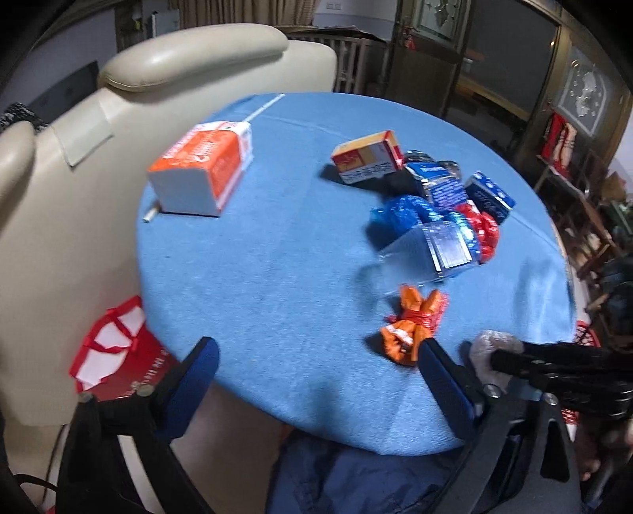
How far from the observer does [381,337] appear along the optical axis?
191 mm

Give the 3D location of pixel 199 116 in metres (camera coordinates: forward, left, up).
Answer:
(0.449, 0.282, 0.372)

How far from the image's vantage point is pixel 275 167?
12.45 inches

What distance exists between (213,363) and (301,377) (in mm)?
87

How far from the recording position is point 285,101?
508 millimetres

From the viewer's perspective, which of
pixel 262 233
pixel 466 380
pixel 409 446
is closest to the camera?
pixel 466 380

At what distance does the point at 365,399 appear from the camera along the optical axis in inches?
6.35

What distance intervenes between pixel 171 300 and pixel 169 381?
146 mm

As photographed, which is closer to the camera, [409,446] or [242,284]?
[409,446]

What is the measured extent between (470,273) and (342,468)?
0.246 meters

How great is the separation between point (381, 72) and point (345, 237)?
6.496 feet

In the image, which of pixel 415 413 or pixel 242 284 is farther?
pixel 242 284

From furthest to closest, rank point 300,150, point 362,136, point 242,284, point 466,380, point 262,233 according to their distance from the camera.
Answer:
point 362,136 → point 300,150 → point 262,233 → point 242,284 → point 466,380

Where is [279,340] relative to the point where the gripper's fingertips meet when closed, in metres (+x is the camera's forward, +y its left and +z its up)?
(0.053, 0.028, -0.019)

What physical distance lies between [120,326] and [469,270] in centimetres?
72.7

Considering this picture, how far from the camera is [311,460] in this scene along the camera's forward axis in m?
0.189

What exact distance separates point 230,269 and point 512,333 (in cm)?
30.6

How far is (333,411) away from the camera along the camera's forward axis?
155 millimetres

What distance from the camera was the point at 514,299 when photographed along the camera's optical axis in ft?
0.729

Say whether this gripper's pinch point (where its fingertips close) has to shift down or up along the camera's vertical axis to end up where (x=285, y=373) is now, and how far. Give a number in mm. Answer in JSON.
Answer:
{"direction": "down", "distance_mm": 41}

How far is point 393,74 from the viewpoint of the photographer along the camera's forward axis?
4.266 ft

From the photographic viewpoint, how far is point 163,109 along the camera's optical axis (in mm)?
357

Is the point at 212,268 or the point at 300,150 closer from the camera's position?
the point at 212,268

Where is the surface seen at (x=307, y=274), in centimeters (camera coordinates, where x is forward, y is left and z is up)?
(22.0, 0.8, -0.3)

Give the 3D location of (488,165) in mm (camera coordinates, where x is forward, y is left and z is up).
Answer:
(426, -404, 247)

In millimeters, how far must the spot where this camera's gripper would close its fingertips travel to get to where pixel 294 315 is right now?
68

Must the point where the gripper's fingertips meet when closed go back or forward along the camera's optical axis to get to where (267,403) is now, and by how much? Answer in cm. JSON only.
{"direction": "forward", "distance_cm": 2.4}
